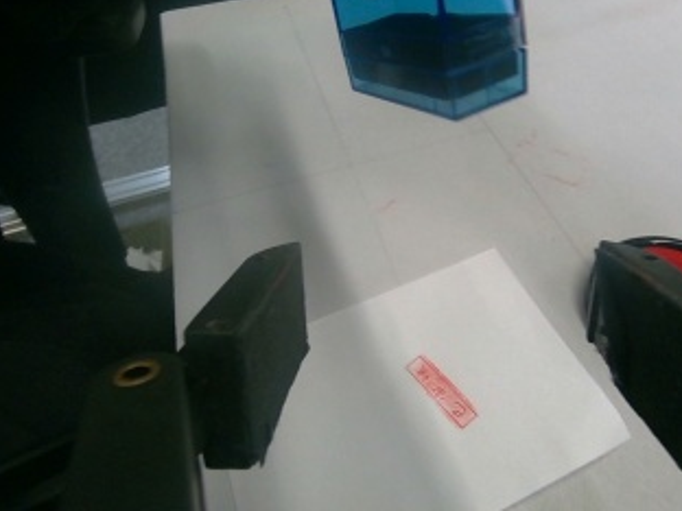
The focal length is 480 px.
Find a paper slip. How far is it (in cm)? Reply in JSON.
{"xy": [449, 409], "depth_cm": 19.5}
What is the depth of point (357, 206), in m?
0.267
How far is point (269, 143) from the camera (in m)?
0.303
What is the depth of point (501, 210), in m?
0.260
